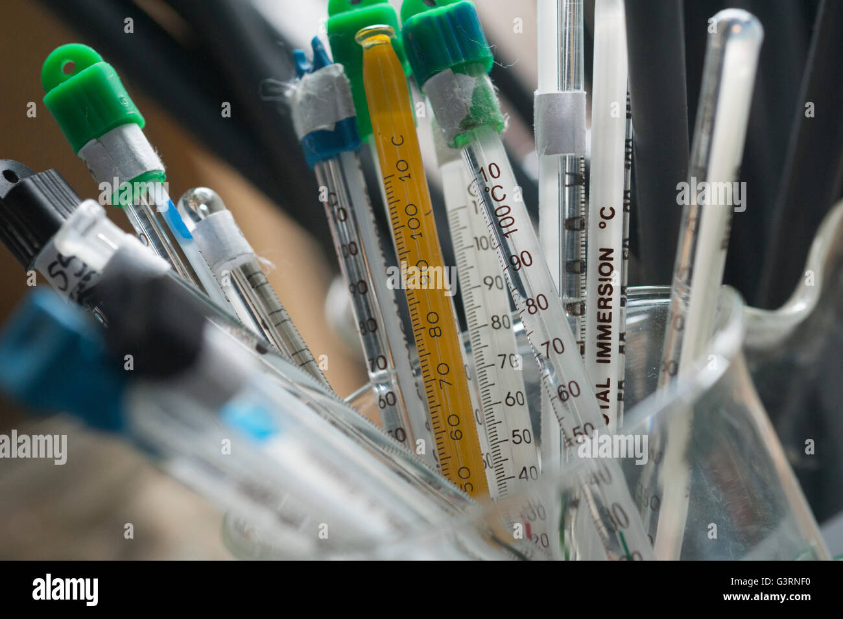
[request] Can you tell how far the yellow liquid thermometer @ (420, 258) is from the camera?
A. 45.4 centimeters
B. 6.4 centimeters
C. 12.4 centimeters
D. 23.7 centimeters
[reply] D
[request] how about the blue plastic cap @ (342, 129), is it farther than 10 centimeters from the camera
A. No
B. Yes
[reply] B
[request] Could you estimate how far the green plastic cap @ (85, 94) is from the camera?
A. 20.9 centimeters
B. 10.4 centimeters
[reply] A
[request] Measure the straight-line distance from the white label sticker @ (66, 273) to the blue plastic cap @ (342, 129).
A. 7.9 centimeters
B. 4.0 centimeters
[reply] A
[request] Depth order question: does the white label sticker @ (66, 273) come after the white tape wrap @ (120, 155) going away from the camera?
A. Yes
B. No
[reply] B
